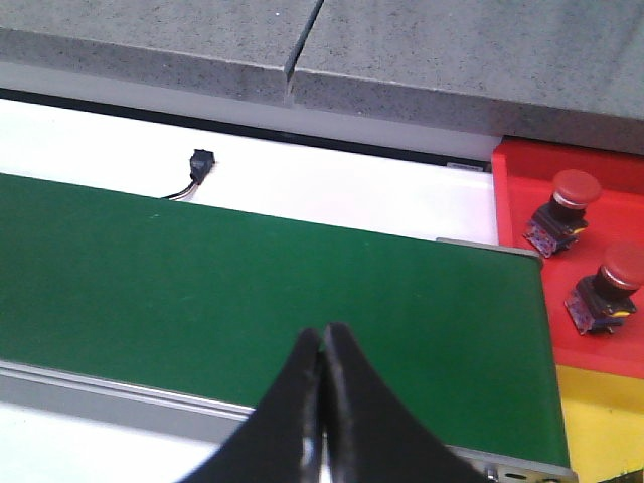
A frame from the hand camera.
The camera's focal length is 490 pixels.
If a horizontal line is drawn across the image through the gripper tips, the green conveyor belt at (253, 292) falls above it.
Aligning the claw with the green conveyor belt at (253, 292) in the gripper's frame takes 0.049 m to the left and 0.085 m down.
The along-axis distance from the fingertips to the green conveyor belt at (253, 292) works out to 0.199 m.
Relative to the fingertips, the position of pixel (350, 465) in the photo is lower.
